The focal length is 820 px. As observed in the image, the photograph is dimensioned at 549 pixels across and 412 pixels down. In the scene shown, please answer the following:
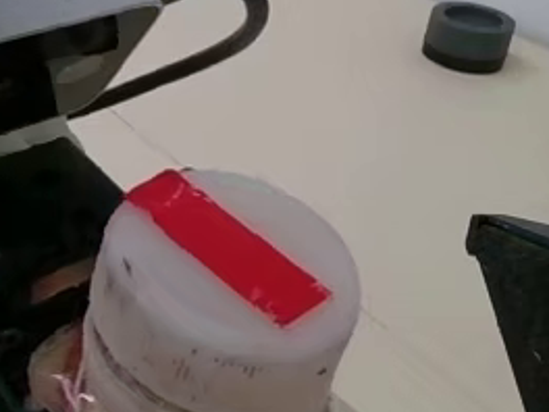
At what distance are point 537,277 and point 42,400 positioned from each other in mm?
92

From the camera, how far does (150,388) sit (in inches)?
4.83

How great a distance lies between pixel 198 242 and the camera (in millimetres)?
127

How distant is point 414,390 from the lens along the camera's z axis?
0.37 meters

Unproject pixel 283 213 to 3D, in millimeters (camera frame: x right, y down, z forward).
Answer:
(1, 1, 140)

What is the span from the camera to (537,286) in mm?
96

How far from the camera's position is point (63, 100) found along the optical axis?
178mm

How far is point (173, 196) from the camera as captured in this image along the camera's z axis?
135 mm

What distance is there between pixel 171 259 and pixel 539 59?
62.8 cm

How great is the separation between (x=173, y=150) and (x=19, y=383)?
0.35m

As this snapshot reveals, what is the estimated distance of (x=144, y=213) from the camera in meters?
0.13

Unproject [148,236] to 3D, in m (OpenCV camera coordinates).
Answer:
(-0.019, 0.005, 0.127)

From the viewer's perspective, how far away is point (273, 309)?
0.396 ft

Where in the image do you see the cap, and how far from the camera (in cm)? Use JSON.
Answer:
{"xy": [219, 288], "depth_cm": 12.1}
